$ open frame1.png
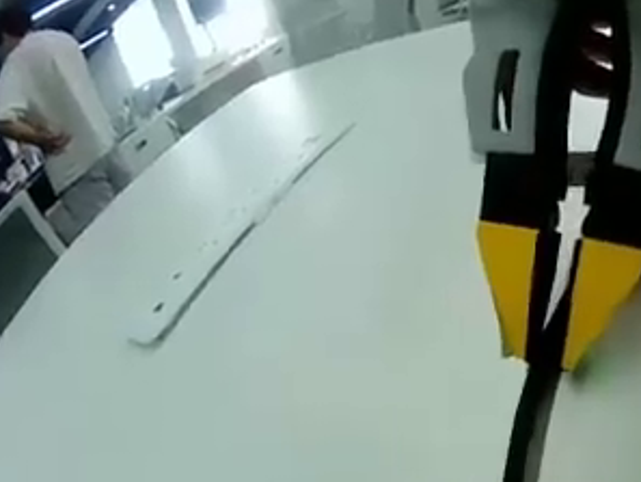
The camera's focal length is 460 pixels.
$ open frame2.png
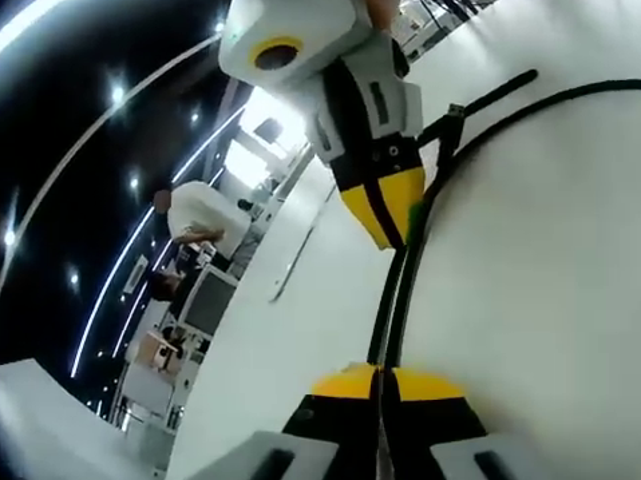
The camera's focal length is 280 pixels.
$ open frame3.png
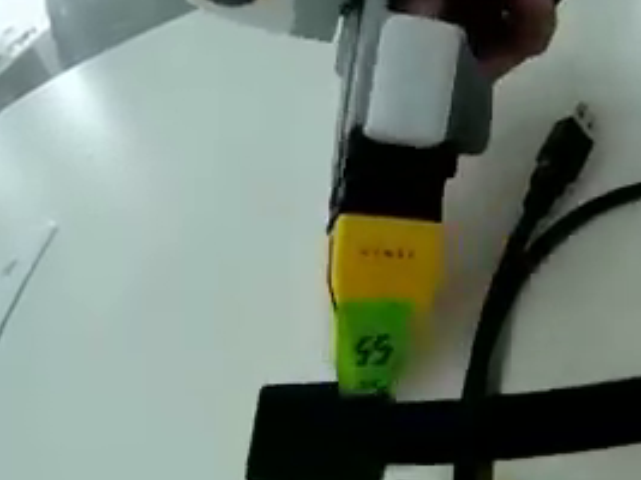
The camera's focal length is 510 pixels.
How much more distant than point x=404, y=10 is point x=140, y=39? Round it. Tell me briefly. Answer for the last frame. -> Around 55 centimeters deeper.
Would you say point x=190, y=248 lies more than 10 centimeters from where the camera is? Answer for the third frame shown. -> Yes.
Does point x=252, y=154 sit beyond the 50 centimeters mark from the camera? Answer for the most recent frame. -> No.
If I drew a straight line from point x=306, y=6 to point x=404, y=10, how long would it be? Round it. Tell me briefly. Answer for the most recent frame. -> 5 centimeters
